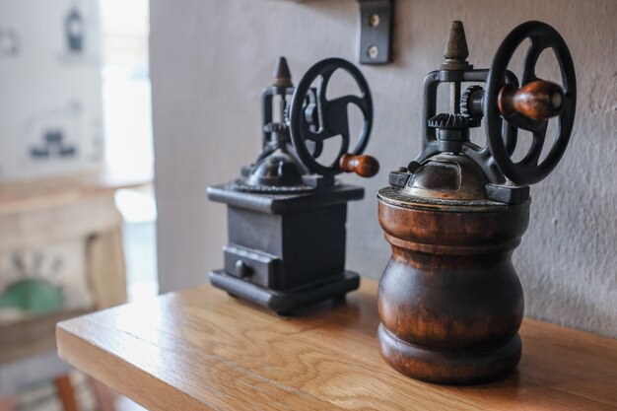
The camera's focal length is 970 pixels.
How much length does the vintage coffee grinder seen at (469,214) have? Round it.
Approximately 23 centimeters.

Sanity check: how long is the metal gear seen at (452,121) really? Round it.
Approximately 3 centimeters.

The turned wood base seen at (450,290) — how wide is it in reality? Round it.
Approximately 9 centimeters.

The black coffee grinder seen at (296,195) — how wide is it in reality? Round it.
Approximately 11 centimeters.

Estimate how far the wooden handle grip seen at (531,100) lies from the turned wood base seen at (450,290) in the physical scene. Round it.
Approximately 13 centimeters.

